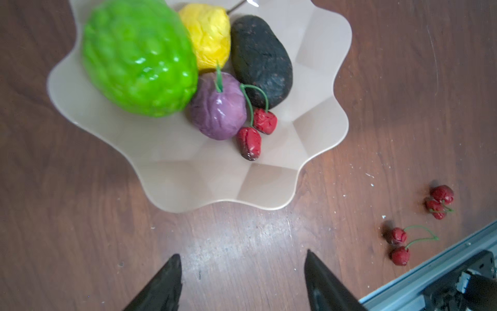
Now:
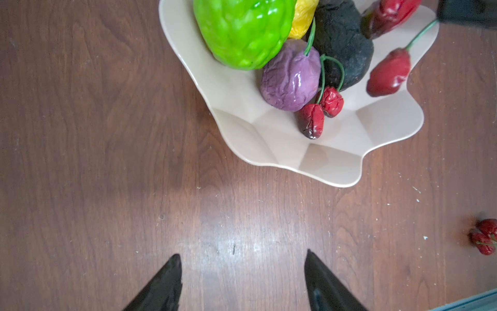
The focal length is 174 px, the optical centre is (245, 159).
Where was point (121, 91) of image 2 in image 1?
[50, 156]
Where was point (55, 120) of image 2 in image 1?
out of view
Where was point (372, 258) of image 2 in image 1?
[336, 248]
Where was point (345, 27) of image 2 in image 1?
[259, 51]
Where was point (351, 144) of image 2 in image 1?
[289, 158]
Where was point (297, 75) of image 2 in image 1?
[218, 110]
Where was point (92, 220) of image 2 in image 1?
[49, 285]
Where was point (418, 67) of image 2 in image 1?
[355, 58]
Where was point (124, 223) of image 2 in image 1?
[83, 279]
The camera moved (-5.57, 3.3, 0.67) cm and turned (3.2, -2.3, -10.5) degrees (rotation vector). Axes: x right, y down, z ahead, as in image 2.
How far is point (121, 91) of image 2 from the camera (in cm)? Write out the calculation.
In image 1: (50, 156)
Lens distortion: small
Without the rotation = (50, 156) rotated by (-3.2, 2.3, 10.5) degrees = (69, 132)
Disparity in x = 69 - 121 = -52 px
Pixels from centre = 69 - 245 = -176 px
Depth = (focal length * move right - pixels from centre * move ahead) / disparity = (174 * (-5.57) - (-176) * 0.67) / (-52) = (-969.18 - (-117.92)) / (-52) = -851.26 / (-52) = 16.4 cm
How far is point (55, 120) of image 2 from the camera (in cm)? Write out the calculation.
In image 1: out of view, so can't triangulate
Depth by eye: about 15.1 cm
